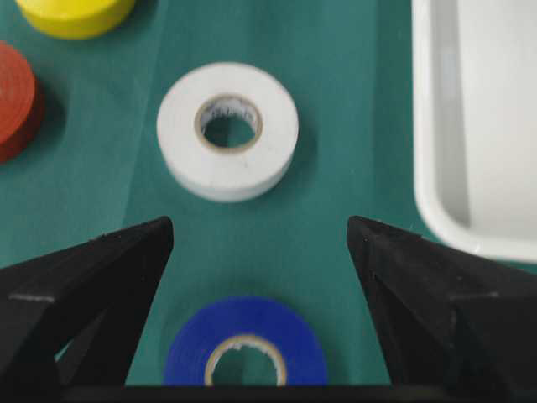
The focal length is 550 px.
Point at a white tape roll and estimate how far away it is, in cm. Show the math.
Pixel: (219, 174)
Edge pixels: (157, 132), (297, 132)
Span in the image = 297 - 157 = 140 px
True span ≈ 7.4 cm
Depth = focal length × true span / span in the image = 550 × 7.4 / 140 = 29.1 cm
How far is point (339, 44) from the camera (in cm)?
33.4
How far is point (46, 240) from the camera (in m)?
0.285
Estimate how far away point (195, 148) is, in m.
0.286
